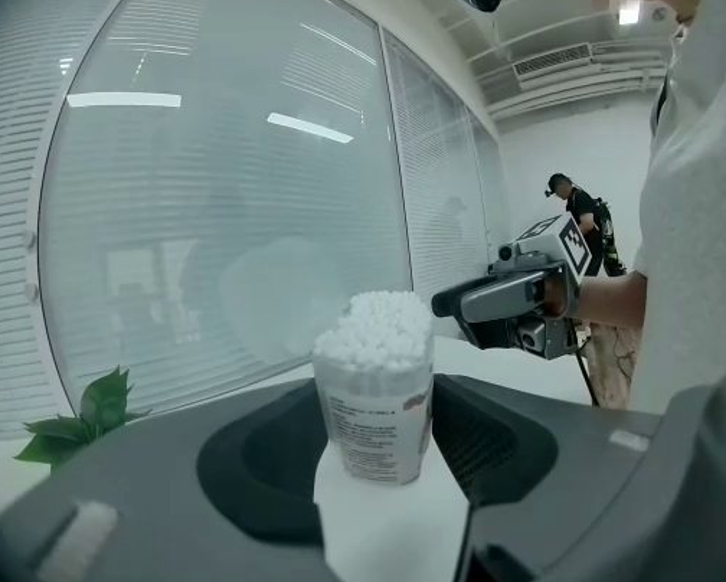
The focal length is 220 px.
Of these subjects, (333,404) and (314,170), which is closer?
(333,404)

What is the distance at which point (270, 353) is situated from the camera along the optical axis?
0.521 m

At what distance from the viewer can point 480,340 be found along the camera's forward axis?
24.6 cm

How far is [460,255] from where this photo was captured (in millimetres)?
1175

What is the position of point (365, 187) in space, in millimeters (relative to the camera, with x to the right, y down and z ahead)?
(3, -350, 689)

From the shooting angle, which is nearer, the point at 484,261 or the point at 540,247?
the point at 540,247

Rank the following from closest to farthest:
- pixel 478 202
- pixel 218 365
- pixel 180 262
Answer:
pixel 180 262
pixel 218 365
pixel 478 202

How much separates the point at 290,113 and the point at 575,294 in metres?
0.740

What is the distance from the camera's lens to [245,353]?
1.582 ft

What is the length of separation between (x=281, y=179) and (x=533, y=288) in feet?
1.900

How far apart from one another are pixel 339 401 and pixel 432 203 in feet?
3.485

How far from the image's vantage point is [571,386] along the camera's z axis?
27.9 centimetres

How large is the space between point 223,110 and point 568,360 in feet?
3.265

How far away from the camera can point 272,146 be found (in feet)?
1.567

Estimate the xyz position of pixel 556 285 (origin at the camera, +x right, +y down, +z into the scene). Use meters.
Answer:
(0.198, -0.001, 0.175)

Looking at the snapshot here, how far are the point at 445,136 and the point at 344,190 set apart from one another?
96.4 cm

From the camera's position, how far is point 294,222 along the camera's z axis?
543 mm

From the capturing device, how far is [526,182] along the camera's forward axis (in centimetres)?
206.2

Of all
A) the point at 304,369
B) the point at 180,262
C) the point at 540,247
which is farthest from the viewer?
the point at 304,369

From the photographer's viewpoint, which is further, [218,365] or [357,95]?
[357,95]

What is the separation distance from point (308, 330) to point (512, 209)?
2.811 metres

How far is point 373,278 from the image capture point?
736 mm

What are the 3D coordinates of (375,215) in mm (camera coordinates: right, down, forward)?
(40, -263, 725)
